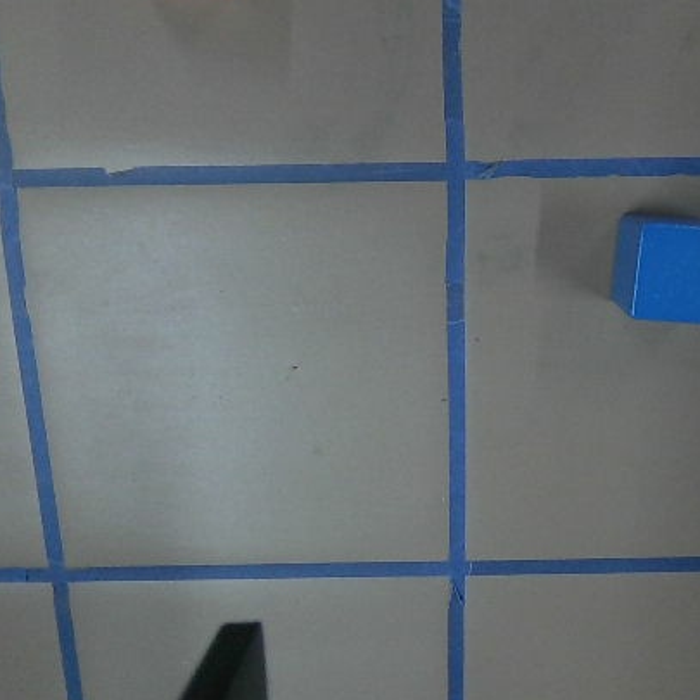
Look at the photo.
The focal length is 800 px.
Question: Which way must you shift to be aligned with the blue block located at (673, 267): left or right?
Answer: Right.

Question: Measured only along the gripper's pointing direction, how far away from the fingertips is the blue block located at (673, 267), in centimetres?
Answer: Around 25.2 cm.

